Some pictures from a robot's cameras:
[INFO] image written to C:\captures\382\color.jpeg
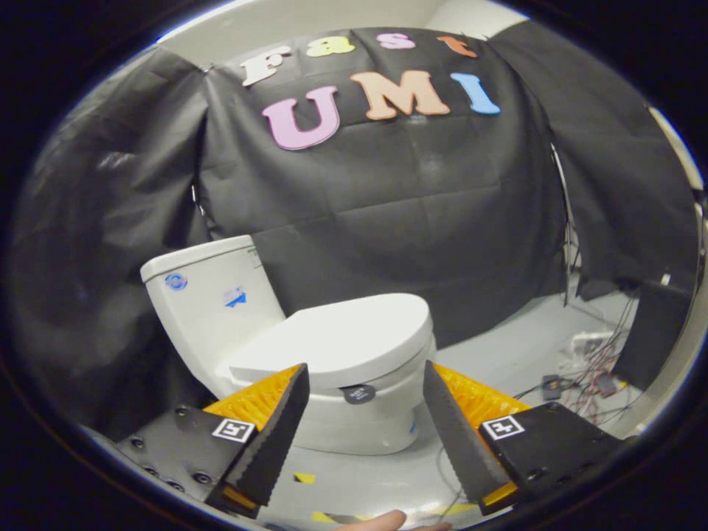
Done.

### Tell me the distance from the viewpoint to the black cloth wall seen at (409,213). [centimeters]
83.8 cm

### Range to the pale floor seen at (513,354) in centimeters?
71.4 cm

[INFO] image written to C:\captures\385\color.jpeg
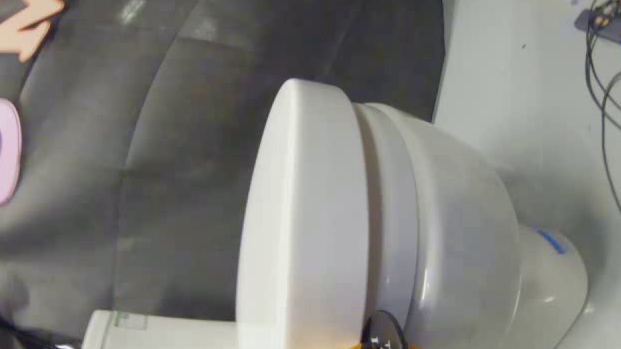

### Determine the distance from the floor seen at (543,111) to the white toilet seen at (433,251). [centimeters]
55.0 cm

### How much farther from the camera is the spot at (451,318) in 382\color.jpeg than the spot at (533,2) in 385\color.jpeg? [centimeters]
35.6 cm

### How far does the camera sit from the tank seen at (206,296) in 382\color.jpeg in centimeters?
51.1 cm

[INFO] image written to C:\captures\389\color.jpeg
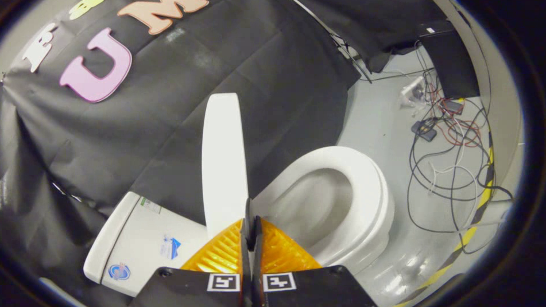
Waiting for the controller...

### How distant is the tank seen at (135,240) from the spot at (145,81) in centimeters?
60.9 cm

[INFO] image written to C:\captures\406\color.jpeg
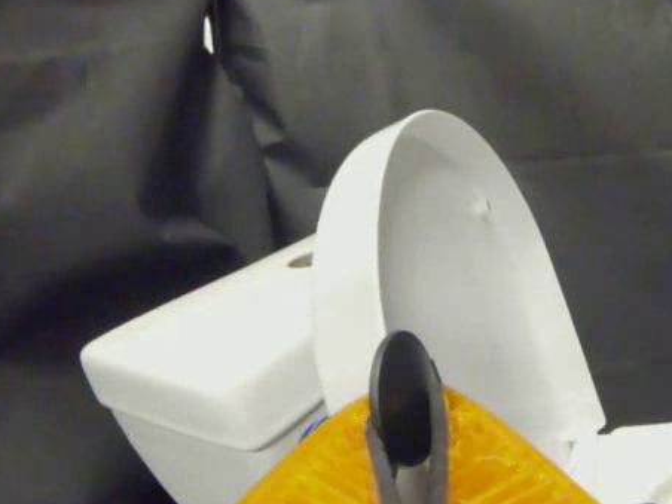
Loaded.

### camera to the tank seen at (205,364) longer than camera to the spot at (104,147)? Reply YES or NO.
NO

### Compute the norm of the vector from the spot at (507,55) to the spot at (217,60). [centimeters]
37.5 cm

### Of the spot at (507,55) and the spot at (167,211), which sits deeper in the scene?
the spot at (507,55)

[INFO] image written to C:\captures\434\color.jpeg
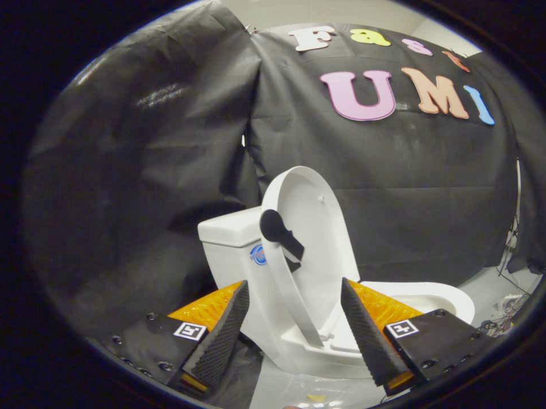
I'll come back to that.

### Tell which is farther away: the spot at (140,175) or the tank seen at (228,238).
the spot at (140,175)

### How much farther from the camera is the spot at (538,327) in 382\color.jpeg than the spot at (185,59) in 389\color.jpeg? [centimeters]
24.2 cm

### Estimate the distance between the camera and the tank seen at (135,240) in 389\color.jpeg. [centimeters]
27.0 cm

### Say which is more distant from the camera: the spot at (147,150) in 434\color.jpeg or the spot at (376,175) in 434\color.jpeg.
the spot at (376,175) in 434\color.jpeg

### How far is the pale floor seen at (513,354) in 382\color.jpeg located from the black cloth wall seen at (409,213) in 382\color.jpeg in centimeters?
73.5 cm

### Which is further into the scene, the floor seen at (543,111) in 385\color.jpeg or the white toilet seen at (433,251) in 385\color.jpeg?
the floor

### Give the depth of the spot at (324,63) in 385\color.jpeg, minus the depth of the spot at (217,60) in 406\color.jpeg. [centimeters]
17.4 cm

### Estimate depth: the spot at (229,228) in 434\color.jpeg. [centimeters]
28.3 cm

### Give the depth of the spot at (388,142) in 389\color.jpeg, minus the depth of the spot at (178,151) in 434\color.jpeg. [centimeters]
34.4 cm

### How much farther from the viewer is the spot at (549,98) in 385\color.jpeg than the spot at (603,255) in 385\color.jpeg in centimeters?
18.4 cm

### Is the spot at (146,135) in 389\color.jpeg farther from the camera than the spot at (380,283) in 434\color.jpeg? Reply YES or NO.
YES

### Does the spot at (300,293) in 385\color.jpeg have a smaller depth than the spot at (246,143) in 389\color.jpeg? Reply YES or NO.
YES

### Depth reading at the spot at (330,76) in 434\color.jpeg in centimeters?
62.0 cm

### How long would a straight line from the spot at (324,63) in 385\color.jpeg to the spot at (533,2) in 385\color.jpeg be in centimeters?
56.7 cm

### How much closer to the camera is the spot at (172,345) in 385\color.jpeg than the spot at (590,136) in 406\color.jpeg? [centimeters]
13.6 cm

